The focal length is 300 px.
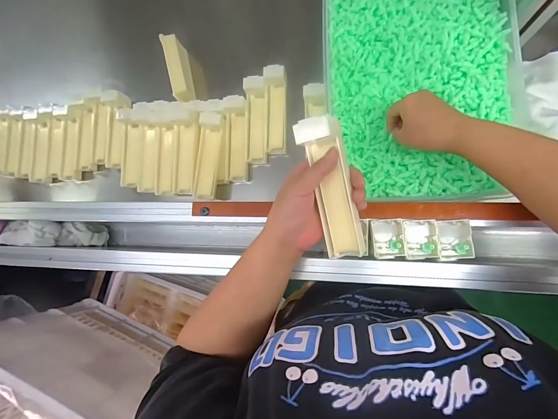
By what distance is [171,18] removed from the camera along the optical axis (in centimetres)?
226.1

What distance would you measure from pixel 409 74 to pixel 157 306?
95.4 cm

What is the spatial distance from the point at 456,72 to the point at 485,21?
0.075 metres

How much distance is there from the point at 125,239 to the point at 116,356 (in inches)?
8.26

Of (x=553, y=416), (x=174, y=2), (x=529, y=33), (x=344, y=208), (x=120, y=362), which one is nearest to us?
(x=553, y=416)

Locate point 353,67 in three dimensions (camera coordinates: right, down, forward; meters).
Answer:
(0.113, -0.217, 0.463)

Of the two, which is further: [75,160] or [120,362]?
[75,160]

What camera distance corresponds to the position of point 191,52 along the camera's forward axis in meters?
2.491

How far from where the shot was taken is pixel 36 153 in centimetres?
62.2

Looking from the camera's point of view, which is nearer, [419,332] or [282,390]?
[282,390]

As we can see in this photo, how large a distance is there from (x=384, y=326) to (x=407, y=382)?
55mm

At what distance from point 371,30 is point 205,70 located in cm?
245.9

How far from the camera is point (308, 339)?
0.265 m

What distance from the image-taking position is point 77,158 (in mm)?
607

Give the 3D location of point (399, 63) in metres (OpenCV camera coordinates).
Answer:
(0.177, -0.215, 0.448)

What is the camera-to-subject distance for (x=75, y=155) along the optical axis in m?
0.611

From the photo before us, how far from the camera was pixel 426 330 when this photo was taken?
9.71 inches

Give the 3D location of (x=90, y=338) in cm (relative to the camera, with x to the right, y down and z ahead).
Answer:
(-35.7, 24.5, 57.7)

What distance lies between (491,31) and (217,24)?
2518 millimetres

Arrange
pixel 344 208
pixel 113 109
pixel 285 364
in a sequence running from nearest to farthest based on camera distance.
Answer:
pixel 285 364, pixel 344 208, pixel 113 109

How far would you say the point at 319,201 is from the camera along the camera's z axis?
31.7 cm

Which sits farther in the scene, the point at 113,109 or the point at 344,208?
the point at 113,109

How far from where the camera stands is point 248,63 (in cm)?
262.8
